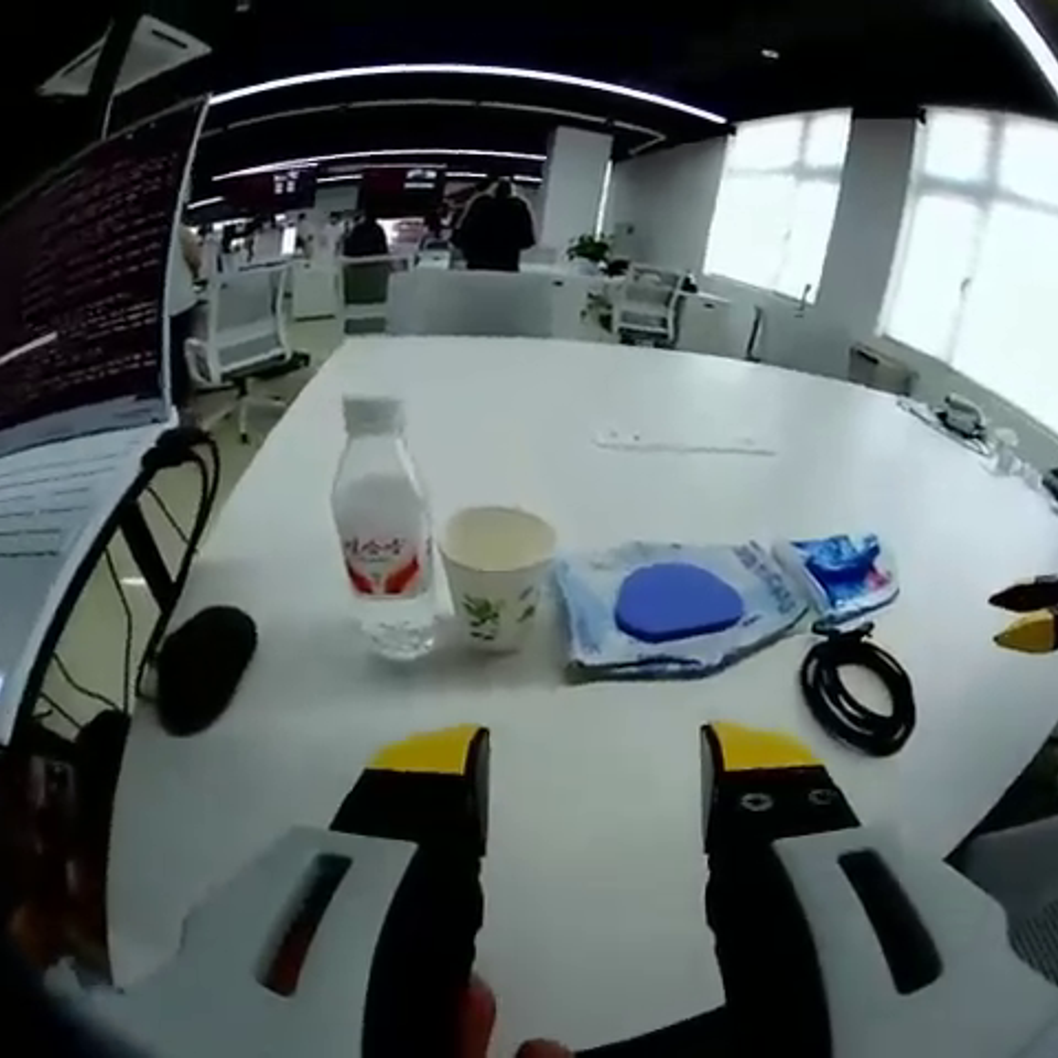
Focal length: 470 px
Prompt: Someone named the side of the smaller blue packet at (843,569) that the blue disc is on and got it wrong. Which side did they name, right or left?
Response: Right

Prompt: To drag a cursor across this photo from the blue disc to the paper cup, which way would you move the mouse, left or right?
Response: Left

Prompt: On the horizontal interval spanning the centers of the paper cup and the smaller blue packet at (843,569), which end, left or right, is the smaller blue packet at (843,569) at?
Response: Right

